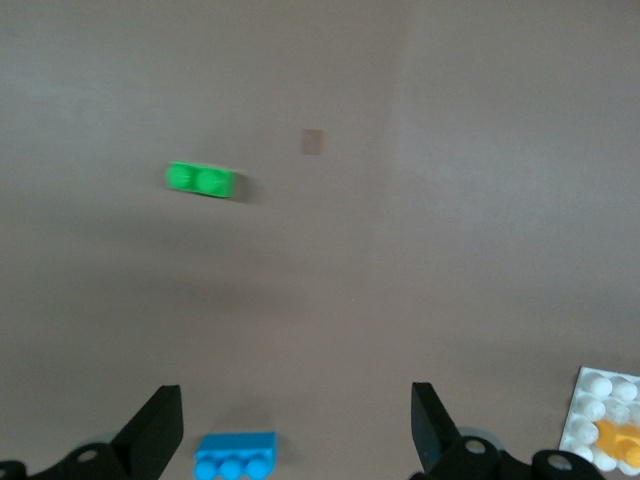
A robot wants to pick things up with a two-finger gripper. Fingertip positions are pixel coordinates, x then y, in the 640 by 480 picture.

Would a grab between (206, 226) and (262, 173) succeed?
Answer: No

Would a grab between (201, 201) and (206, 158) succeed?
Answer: Yes

